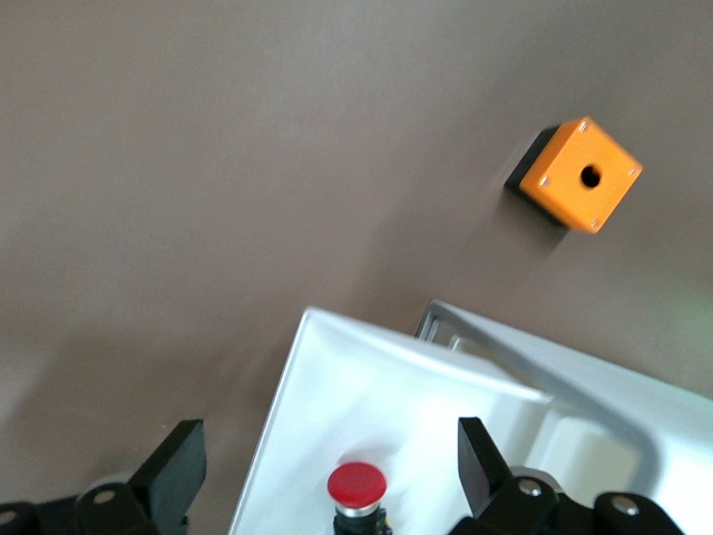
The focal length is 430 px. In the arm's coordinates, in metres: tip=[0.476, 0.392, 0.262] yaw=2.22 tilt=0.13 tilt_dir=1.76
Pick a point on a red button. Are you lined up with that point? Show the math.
Red button: pixel (358, 484)
Where the gripper would land: (319, 336)
Offset right in the image ≈ 0.021 m
Offset up in the image ≈ -0.091 m
Image right, in the arm's axes = (cos(yaw), sin(yaw)) = (cos(2.22), sin(2.22)) = (-0.605, 0.797)
Image up, in the arm's axes = (-sin(yaw), cos(yaw)) = (-0.797, -0.605)
Move = offset right × image right + offset up × image up = 0.021 × (-0.605, 0.797) + (-0.091) × (-0.797, -0.605) = (0.060, 0.072) m
Goal = tip + move = (0.476, 0.392) + (0.060, 0.072) = (0.536, 0.464) m
Distance to move = √(0.060² + 0.072²) = 0.094 m
Lined up (within 0.02 m)? 0.094 ≥ 0.02, so no
